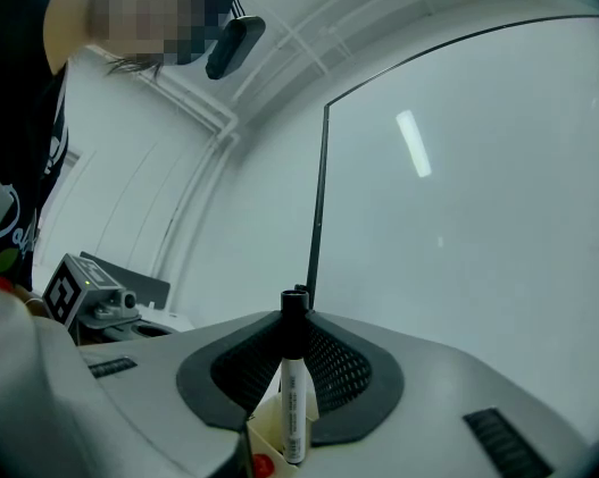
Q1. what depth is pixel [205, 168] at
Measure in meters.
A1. 1.61 meters.

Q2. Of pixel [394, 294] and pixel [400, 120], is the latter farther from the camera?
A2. Yes.

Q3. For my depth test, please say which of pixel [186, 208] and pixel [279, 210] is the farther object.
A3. Pixel [186, 208].

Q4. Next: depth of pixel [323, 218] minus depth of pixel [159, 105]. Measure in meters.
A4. -0.89 meters.

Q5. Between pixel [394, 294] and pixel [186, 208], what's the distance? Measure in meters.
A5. 1.78 meters.

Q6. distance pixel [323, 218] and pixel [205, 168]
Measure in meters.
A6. 1.81 meters.

